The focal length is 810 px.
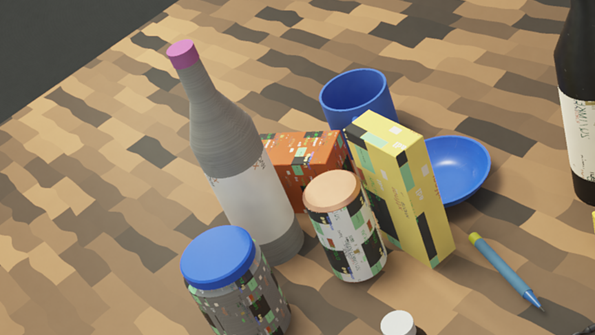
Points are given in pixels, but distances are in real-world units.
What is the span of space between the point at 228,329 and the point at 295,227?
17.2cm

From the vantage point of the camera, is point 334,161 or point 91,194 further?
point 91,194

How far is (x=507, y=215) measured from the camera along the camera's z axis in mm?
932

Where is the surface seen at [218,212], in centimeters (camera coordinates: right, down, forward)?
(-10.8, 6.2, 110.8)

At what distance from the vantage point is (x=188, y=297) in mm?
1001

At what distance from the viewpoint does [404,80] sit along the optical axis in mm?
1201

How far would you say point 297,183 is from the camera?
39.89 inches

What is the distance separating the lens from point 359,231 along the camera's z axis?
0.880 metres

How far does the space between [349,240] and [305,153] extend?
15.9 centimetres

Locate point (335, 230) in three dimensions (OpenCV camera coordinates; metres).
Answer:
(0.040, 0.068, 0.873)

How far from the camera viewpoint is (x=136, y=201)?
3.906 ft

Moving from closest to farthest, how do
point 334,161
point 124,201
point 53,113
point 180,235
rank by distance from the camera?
point 334,161
point 180,235
point 124,201
point 53,113

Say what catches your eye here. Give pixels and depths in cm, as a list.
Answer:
- bottle [236,161]: 89.2 cm
- box [401,187]: 83.9 cm
- can [345,225]: 86.9 cm
- marker [504,269]: 85.9 cm

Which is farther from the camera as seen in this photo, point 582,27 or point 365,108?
point 365,108

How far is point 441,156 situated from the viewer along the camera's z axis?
1029 millimetres

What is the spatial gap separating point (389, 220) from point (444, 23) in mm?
482

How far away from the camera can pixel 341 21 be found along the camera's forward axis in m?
1.395

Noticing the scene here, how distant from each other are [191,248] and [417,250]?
252 mm
